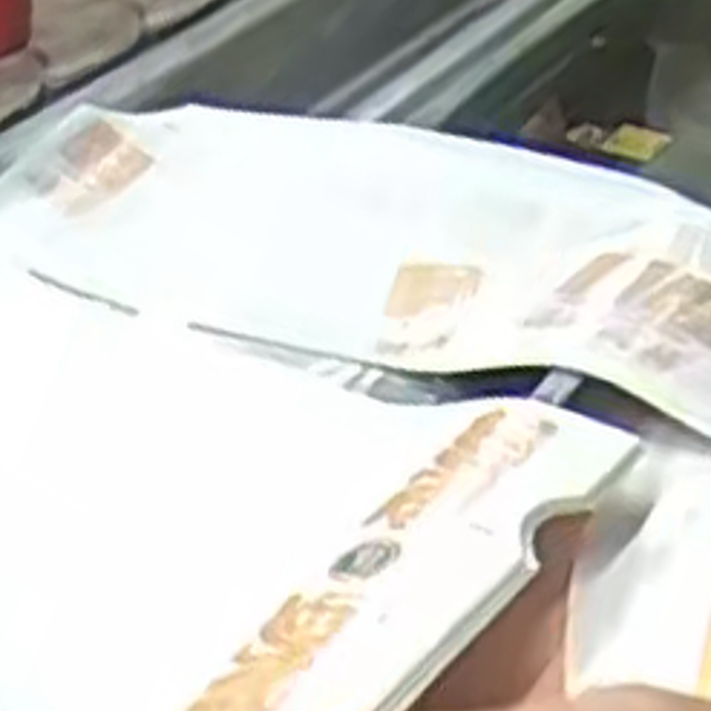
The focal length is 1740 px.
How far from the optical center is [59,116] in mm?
763

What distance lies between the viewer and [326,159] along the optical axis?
2.376 feet

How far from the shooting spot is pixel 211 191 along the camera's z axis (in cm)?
73.1

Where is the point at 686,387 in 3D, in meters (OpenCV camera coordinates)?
(0.109, 0.010, 0.582)

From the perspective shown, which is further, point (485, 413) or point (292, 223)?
point (292, 223)

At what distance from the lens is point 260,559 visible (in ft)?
1.834

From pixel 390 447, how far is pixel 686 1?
50.1 cm

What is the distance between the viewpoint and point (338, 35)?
98.6cm

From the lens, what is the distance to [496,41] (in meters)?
0.991

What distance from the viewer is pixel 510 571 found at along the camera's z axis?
486mm

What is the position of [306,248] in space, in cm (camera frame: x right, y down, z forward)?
(-1.9, -4.1, 67.7)

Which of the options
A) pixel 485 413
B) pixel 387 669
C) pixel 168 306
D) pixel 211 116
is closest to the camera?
pixel 387 669

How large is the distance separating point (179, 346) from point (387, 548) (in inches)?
7.29

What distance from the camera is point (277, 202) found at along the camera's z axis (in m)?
0.702

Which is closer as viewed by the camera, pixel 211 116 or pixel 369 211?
pixel 369 211

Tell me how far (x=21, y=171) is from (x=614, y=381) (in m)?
0.282

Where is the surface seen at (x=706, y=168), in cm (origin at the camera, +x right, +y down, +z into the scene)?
(21.4, -11.4, 107.5)

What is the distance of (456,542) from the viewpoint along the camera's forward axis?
496 millimetres

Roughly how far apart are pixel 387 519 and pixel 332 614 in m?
0.047

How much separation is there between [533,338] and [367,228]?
0.321ft

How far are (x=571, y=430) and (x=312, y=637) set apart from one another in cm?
12.2

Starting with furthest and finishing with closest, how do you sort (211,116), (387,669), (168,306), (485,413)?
(211,116) > (168,306) > (485,413) > (387,669)
